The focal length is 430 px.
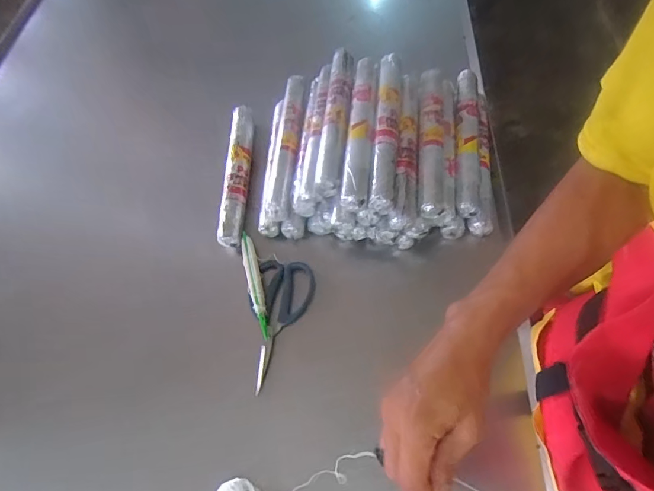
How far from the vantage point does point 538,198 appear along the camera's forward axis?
1883 mm

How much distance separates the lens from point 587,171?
1.224 ft

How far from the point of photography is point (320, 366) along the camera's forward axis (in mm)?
640

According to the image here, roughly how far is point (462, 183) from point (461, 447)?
403 millimetres

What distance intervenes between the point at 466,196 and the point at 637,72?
12.98 inches

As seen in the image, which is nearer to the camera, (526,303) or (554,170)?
(526,303)

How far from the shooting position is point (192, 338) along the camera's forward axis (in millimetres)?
729

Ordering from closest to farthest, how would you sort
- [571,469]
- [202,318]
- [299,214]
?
1. [571,469]
2. [299,214]
3. [202,318]

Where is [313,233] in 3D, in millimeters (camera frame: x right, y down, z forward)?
(-20, -19, 686)

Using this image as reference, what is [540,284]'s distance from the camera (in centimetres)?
35.5

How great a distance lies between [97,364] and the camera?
0.687 m

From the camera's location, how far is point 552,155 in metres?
1.886

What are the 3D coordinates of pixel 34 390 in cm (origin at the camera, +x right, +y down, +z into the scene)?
(-41.8, 20.8, 66.7)

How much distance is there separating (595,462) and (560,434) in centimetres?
5.5

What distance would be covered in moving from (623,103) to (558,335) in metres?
0.255

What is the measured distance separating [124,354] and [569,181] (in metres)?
0.657

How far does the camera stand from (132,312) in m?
0.722

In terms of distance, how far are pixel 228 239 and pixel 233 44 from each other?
1.924 feet

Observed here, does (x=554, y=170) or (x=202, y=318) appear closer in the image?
(x=202, y=318)

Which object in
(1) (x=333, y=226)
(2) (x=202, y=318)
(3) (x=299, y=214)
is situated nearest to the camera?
(1) (x=333, y=226)

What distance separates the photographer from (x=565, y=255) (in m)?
0.360

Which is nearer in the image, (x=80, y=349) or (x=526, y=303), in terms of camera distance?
(x=526, y=303)

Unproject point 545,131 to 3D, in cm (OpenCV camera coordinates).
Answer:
(99.4, -51.7, 188.8)
